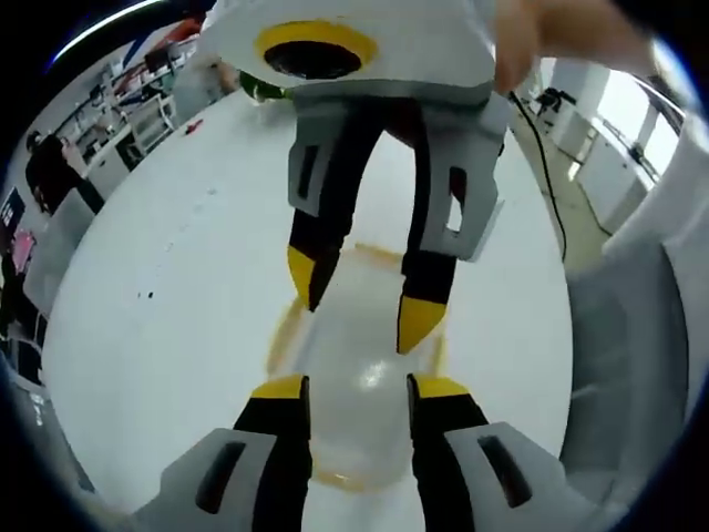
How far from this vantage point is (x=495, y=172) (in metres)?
0.38

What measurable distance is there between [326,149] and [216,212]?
312 mm

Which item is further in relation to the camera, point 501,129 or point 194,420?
point 194,420

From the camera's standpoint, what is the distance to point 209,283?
0.836ft

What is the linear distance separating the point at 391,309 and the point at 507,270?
0.17 m

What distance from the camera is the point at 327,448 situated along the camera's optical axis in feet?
0.55

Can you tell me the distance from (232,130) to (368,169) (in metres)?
0.44

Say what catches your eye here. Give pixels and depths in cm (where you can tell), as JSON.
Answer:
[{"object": "white table", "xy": [166, 288], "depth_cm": 24.9}, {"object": "clear plastic container", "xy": [357, 355]}, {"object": "grey chair", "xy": [620, 366]}]

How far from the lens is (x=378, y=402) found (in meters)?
0.19

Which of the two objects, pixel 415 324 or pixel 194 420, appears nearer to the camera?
pixel 415 324

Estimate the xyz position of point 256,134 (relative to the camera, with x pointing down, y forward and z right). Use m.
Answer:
(-0.316, 0.458, -0.248)

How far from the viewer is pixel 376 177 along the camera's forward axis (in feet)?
1.15

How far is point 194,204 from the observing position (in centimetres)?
33.4

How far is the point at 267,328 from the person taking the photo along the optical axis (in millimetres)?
228

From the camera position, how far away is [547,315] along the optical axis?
0.23 metres

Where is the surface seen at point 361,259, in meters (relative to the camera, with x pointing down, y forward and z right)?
(-0.008, 0.273, 0.002)

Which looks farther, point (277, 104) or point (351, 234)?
point (277, 104)

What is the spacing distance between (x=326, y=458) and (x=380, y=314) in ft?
0.52
